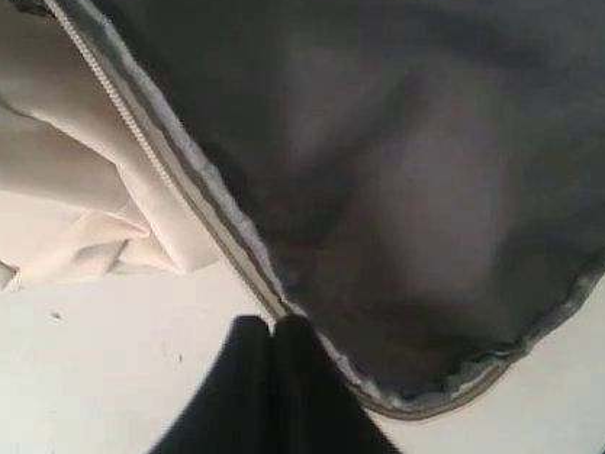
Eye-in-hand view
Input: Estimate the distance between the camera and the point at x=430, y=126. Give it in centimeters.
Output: 30.1
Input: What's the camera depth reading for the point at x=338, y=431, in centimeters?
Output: 8.4
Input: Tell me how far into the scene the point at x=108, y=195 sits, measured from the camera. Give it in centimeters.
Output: 24.0
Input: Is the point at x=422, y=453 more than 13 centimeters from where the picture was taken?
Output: Yes.
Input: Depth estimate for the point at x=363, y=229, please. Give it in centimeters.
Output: 29.7
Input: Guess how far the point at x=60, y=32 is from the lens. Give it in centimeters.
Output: 22.6
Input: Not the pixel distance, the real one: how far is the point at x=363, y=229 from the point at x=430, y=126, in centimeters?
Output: 5.2
